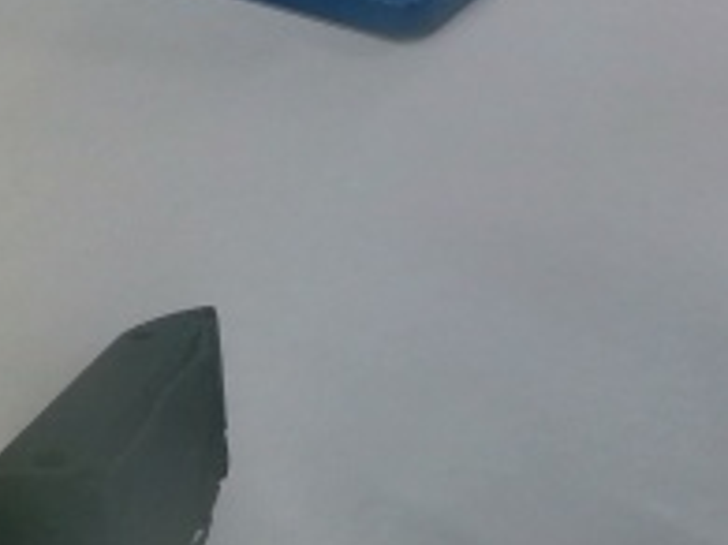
Which is farther from the spot the photo was taken from, pixel x=431, y=405 or pixel x=117, y=117? Tell me briefly.
=> Out of pixel x=431, y=405 and pixel x=117, y=117, the one further from the camera is pixel x=117, y=117.
Quick check: how far is pixel x=263, y=128 from pixel x=696, y=259? Tell me briefly.
=> Between pixel x=263, y=128 and pixel x=696, y=259, the distance is 0.109 metres.
What's the distance between pixel x=117, y=117 and pixel x=110, y=110? Tell me briefly.
=> The actual distance between pixel x=117, y=117 and pixel x=110, y=110 is close to 0.004 metres.
What's the depth to pixel x=696, y=259? Tell me briefly.
=> Pixel x=696, y=259 sits 0.158 metres from the camera.
Pixel x=110, y=110 is how far from the camera? Tell me briefly.
=> In this image, the depth of pixel x=110, y=110 is roughly 0.223 metres.
How far away from the viewer does pixel x=263, y=128 sit? Tell me briefly.
=> Along the camera's viewing axis, pixel x=263, y=128 is 0.208 metres out.
How far is pixel x=431, y=405 away from pixel x=434, y=461? Tell me briefly.
=> Taking depth into account, pixel x=431, y=405 and pixel x=434, y=461 are 0.011 metres apart.
